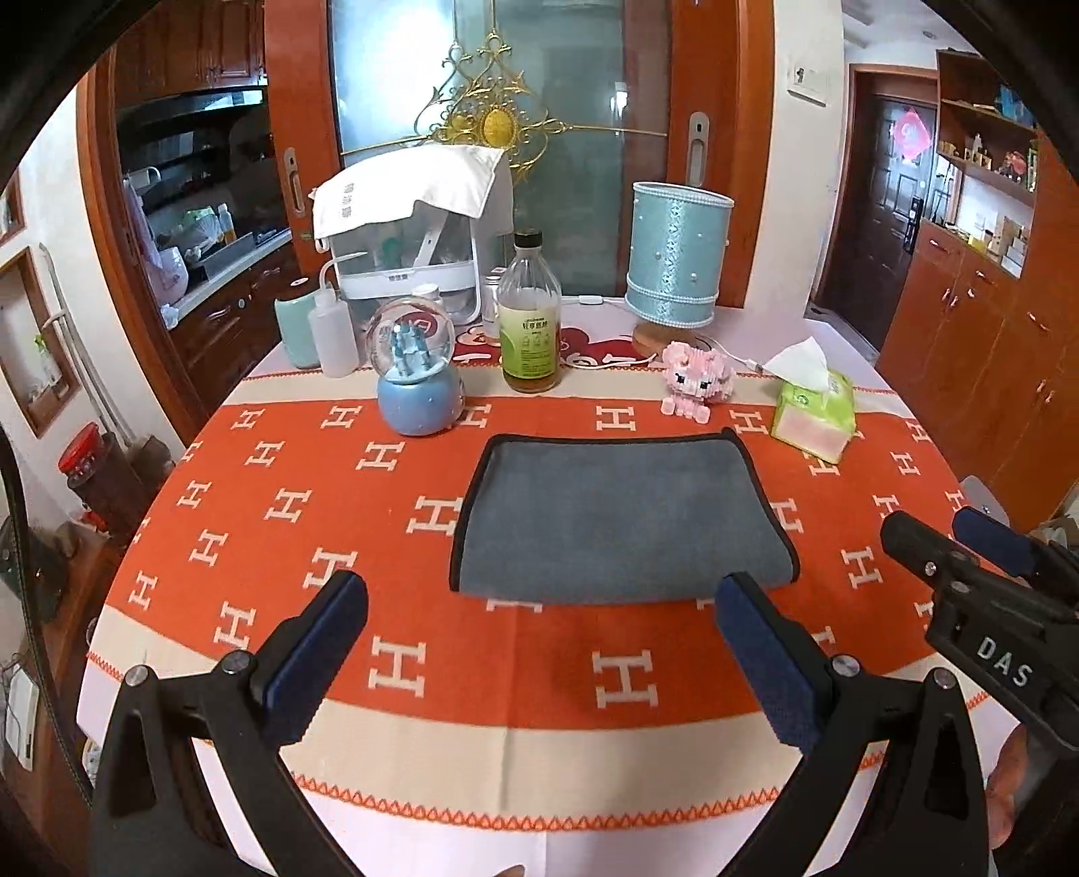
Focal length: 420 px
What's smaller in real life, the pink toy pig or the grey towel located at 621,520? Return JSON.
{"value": "pink toy pig"}
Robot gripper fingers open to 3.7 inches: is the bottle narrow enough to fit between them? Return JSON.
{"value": true}
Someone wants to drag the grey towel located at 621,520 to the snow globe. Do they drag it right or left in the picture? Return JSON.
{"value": "left"}
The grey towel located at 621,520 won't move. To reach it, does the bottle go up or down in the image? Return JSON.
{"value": "down"}
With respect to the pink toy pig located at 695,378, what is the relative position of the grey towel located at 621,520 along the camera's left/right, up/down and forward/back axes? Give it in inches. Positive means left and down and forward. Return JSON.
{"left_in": 4.2, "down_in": 5.8, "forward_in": -3.3}
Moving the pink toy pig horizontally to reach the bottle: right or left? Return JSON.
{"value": "left"}
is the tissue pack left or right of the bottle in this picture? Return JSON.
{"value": "right"}
